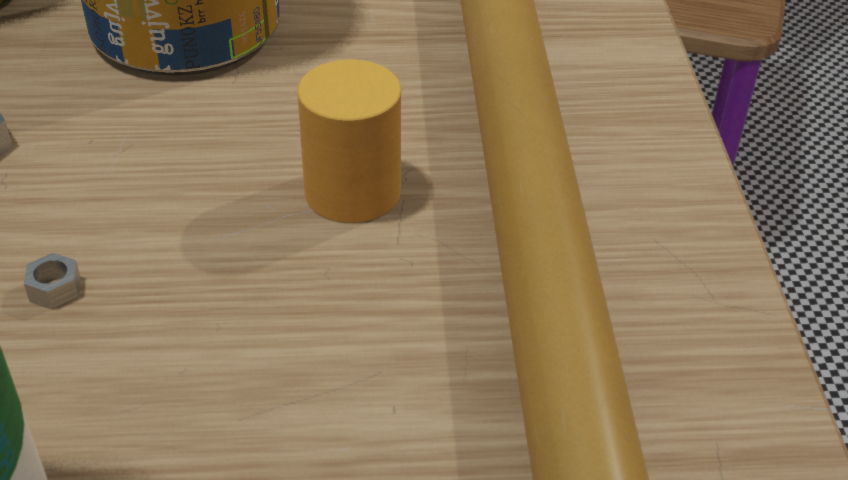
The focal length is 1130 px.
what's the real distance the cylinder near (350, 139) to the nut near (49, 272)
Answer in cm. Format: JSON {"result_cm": 8.9}
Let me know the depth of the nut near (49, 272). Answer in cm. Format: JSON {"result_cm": 30.5}
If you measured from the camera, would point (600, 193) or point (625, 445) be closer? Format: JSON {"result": "point (625, 445)"}
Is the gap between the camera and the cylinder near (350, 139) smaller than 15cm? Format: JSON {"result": false}
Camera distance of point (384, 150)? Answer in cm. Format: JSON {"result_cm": 31.3}
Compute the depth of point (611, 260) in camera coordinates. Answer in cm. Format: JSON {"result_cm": 31.7}
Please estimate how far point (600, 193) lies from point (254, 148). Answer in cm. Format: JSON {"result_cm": 10.7}
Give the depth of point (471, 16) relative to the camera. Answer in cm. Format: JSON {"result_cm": 37.2}
